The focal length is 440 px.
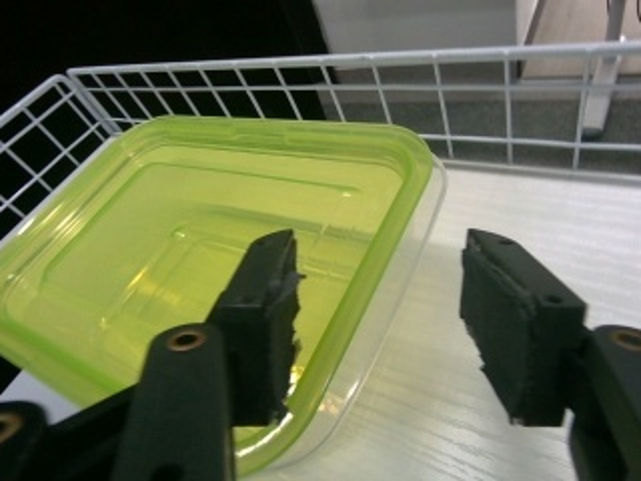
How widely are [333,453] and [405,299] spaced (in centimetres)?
5.6

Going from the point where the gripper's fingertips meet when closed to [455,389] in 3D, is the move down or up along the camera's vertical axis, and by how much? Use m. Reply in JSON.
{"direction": "down", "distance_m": 0.036}

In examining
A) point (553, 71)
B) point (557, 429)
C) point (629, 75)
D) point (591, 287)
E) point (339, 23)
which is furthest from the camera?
point (339, 23)

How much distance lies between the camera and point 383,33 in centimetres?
163.9

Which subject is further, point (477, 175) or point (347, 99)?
point (347, 99)

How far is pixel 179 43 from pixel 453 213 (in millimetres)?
1308

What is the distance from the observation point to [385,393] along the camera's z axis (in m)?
0.135

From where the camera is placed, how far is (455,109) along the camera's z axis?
1508 mm

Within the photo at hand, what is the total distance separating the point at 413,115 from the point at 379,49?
0.343 m

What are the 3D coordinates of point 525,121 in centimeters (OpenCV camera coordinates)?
(65.8, -38.2, 135.6)

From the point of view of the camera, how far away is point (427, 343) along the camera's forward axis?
0.141 metres

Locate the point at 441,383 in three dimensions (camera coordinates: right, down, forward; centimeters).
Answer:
(3.7, 4.4, 13.1)

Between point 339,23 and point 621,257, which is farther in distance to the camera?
point 339,23

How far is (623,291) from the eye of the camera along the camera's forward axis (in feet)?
0.423

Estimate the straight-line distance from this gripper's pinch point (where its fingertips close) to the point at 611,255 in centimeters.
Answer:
8.5

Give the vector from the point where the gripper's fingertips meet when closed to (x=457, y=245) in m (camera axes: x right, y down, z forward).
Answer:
(0.037, -0.007, 0.048)

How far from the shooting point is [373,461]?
12.4 cm

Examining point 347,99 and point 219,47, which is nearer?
point 219,47

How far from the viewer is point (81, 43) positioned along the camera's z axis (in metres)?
1.070

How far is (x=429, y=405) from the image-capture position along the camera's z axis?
5.05 inches

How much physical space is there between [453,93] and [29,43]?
127.6cm

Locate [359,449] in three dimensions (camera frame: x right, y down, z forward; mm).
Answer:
(12, 62, 127)

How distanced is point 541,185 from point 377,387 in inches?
3.94

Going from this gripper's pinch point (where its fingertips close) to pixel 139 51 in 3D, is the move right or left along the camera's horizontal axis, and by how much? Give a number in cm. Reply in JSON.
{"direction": "left", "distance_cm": 49.8}

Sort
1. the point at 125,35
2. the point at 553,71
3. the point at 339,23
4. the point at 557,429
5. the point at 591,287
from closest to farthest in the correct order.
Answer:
the point at 557,429 → the point at 591,287 → the point at 125,35 → the point at 553,71 → the point at 339,23

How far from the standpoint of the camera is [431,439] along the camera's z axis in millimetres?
122

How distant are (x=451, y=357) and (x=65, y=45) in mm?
1215
